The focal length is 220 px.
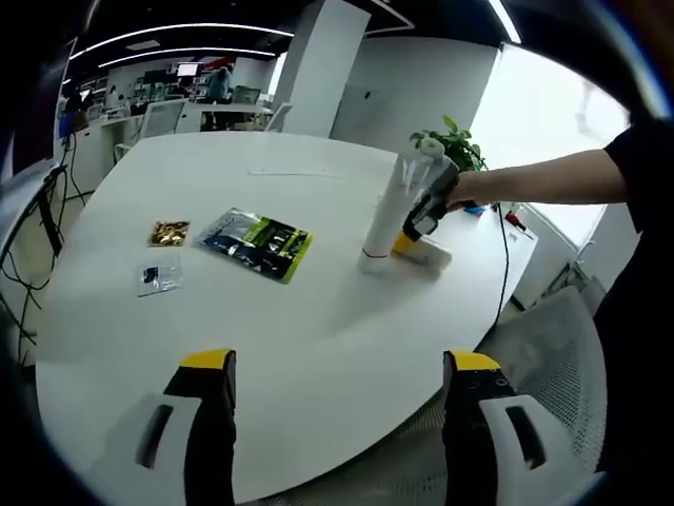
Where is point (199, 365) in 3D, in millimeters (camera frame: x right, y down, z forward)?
(-65, 51, 78)

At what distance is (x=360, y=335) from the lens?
0.814ft

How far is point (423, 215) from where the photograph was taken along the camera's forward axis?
33.6cm

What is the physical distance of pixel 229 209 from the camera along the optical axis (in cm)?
36.5

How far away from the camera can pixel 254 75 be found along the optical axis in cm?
391.7

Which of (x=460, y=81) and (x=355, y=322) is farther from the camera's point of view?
(x=460, y=81)

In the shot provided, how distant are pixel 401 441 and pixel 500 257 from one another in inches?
25.65

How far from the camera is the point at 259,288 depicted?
0.258 meters

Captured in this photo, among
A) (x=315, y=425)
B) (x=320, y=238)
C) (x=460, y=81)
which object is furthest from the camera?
(x=460, y=81)

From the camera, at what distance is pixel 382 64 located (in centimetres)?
248.2

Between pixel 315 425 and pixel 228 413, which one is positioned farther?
pixel 315 425

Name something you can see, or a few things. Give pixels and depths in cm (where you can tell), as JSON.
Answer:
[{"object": "small clear packet", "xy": [158, 276]}, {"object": "potted plant", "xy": [453, 142], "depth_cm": 85.4}, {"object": "grey mesh chair", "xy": [548, 348]}, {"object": "tall tube", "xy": [382, 216], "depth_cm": 28.3}, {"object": "small gold packet", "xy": [169, 232], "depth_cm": 27.2}, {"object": "green-and-black sachet", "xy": [258, 242], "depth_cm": 31.5}]

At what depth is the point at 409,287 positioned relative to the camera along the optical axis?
34.3cm

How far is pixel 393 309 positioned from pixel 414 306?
40mm

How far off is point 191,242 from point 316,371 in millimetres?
249

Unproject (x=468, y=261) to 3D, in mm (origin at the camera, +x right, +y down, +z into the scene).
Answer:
(307, 21, 480)

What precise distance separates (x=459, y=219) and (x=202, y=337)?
80.4cm

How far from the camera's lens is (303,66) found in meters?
2.042
